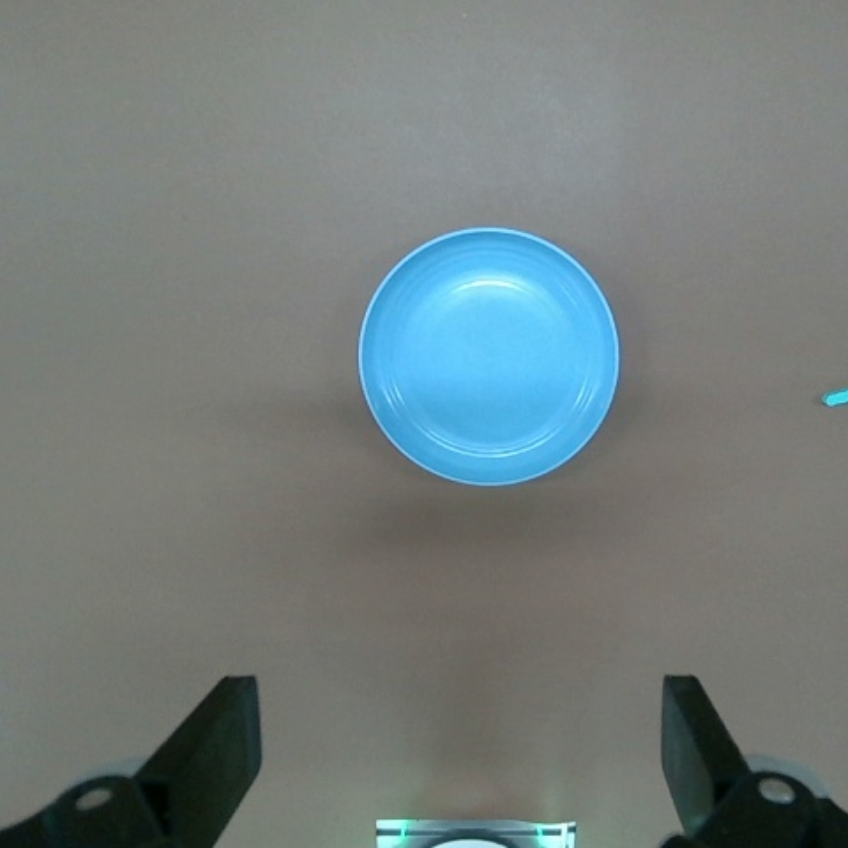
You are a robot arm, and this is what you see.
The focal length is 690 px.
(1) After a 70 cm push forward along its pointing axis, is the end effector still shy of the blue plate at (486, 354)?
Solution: No
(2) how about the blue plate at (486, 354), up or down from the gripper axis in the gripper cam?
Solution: Up
